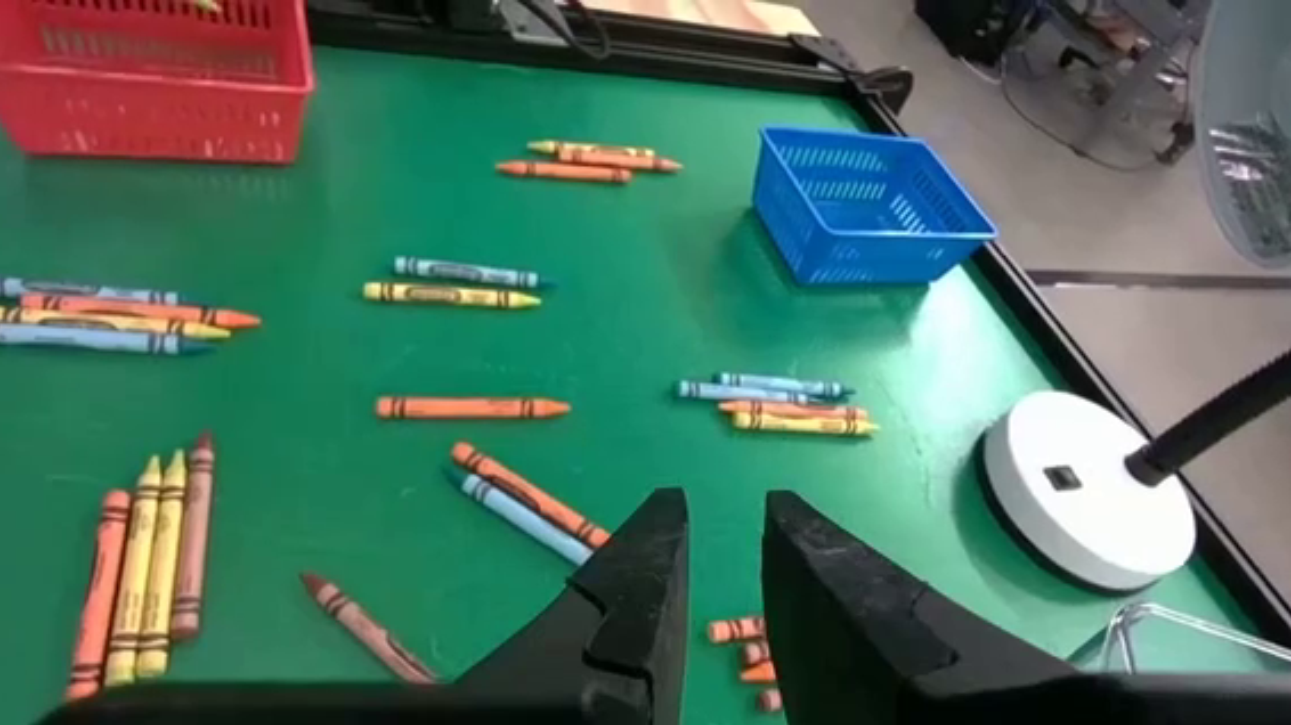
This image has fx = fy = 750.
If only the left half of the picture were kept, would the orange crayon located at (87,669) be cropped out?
No
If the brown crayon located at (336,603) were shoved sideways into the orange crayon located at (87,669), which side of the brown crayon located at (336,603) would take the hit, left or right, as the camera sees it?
Left
